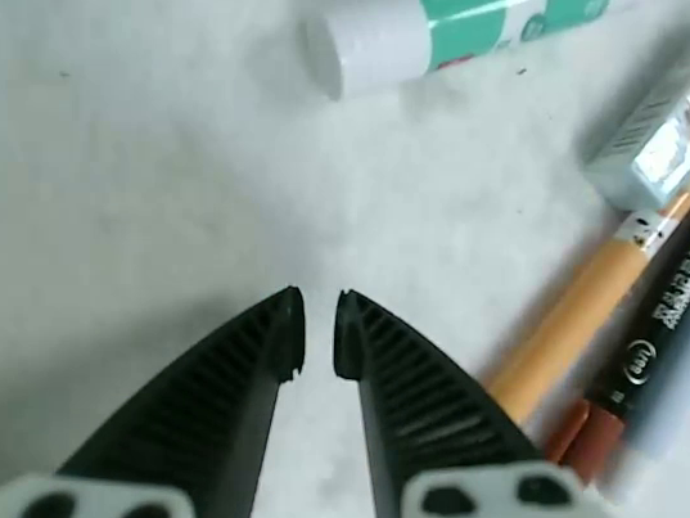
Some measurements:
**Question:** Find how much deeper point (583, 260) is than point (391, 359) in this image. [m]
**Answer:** 0.080 m

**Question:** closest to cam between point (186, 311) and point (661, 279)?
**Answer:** point (186, 311)

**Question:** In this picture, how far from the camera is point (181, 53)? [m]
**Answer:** 0.152 m

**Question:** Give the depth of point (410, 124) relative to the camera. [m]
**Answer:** 0.171 m

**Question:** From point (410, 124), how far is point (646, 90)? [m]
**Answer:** 0.088 m

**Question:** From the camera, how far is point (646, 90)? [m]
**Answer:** 0.195 m

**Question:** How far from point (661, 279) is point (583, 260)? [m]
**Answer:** 0.034 m

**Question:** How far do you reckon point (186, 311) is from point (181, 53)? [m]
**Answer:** 0.068 m

